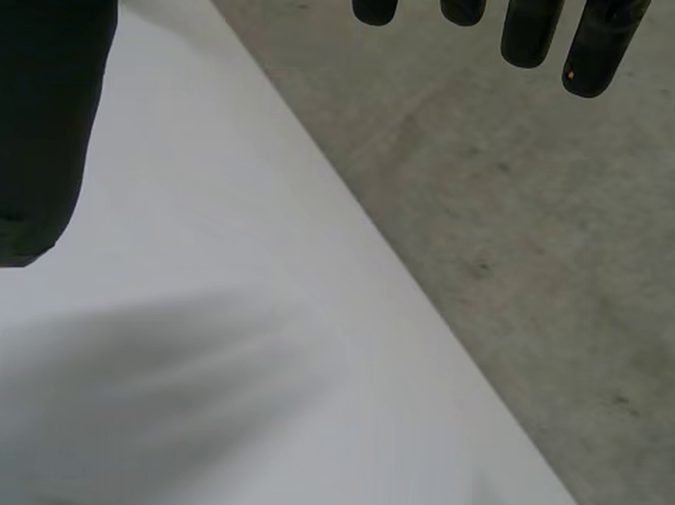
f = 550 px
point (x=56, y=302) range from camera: 25 centimetres
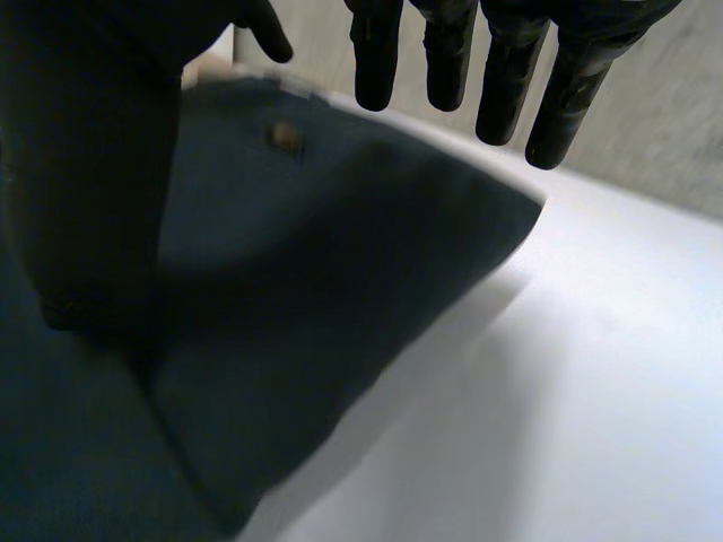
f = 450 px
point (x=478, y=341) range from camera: 21 centimetres
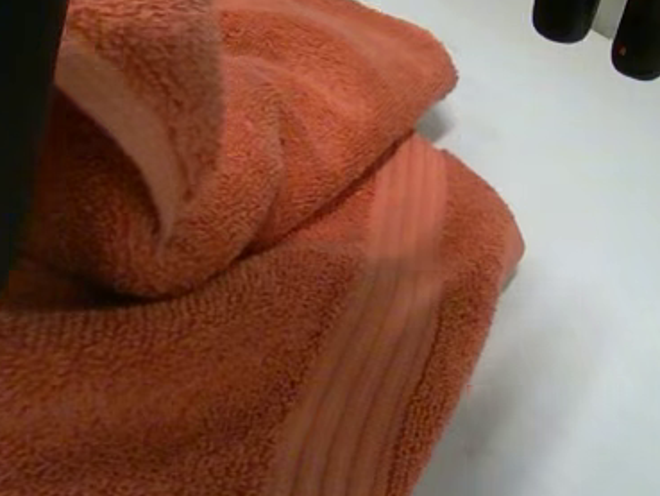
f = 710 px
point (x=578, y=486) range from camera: 23 centimetres
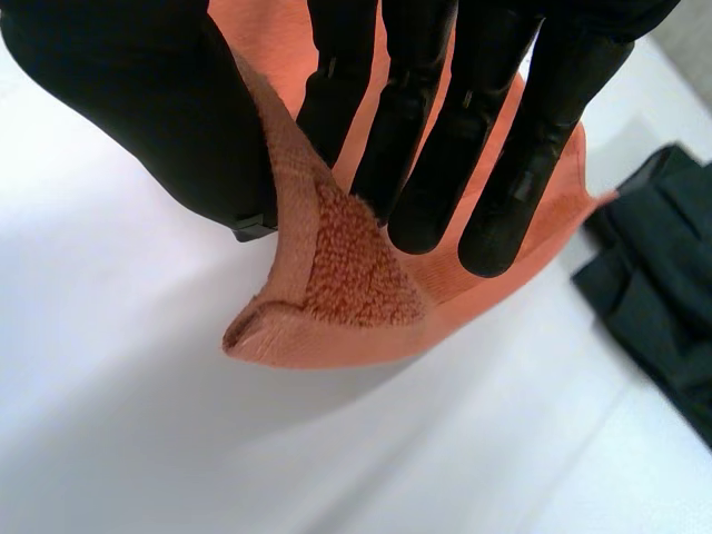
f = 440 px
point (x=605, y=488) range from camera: 27 centimetres
